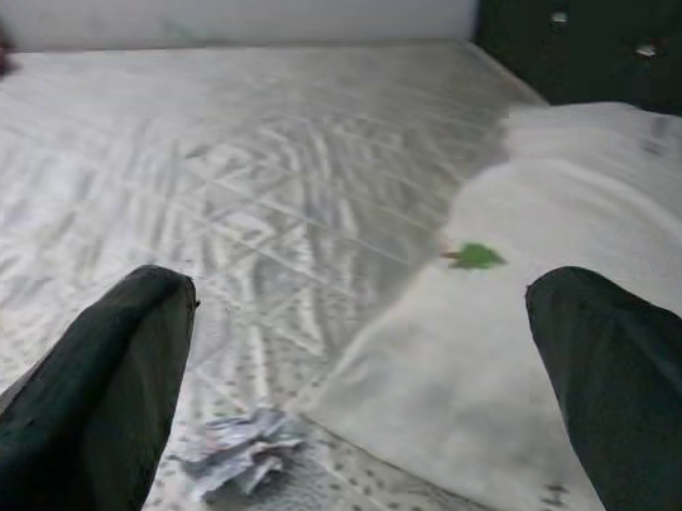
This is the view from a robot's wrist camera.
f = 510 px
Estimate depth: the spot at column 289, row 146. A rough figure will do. Estimated at 91 centimetres.
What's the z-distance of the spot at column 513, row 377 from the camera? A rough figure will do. Estimated at 41 centimetres.
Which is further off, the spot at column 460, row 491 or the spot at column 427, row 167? The spot at column 427, row 167, I'd say.
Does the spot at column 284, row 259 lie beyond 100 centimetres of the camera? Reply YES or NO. NO
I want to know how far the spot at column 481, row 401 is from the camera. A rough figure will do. Its depth is about 41 centimetres.
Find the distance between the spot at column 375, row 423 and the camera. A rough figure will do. Estimated at 44 centimetres.
